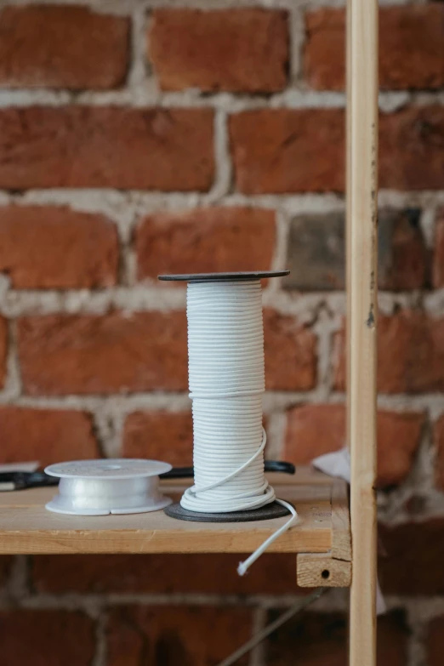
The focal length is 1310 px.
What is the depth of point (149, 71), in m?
1.044
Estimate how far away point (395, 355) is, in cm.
103.7
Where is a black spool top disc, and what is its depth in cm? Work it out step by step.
Location: (224, 276)
Endpoints: (159, 279), (288, 272)
Size in the image = sqrt((288 - 159)^2 + (279 - 272)^2) = 129 px
True size ≈ 8.0 cm
Distance from the camera = focal length * true size / size in the image = 1310 * 8.0 / 129 = 81.2 cm
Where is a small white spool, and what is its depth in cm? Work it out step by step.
Location: (108, 486)
Endpoints: (59, 488), (158, 485)
Size in the image = sqrt((158 - 59)^2 + (488 - 485)^2) = 99 px
True size ≈ 6.4 cm
Distance from the camera = focal length * true size / size in the image = 1310 * 6.4 / 99 = 84.7 cm
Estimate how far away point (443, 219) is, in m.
1.037
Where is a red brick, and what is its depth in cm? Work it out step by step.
Location: (164, 573)
Endpoints: (31, 573), (294, 576)
Size in the image = sqrt((294 - 31)^2 + (576 - 573)^2) = 263 px
True size ≈ 21.1 cm
Distance from the camera = focal length * true size / size in the image = 1310 * 21.1 / 263 = 105.1 cm
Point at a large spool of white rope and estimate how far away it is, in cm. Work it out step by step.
Location: (227, 398)
Endpoints: (222, 276), (240, 572)
Size in the image = sqrt((240 - 222)^2 + (572 - 276)^2) = 297 px
True size ≈ 18.7 cm
Distance from the camera = focal length * true size / size in the image = 1310 * 18.7 / 297 = 82.5 cm
